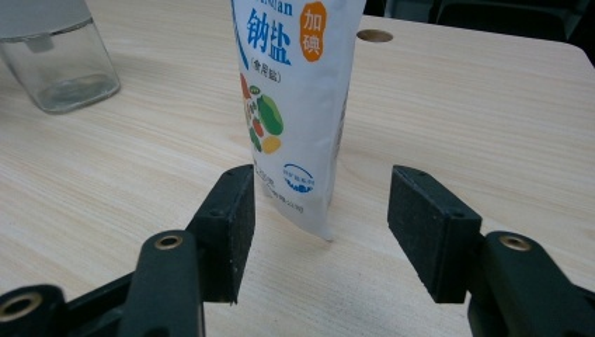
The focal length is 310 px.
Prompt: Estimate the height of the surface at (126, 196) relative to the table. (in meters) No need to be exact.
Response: 0.00 m

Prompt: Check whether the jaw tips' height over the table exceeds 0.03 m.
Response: yes

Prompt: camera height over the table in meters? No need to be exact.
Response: 0.15 m

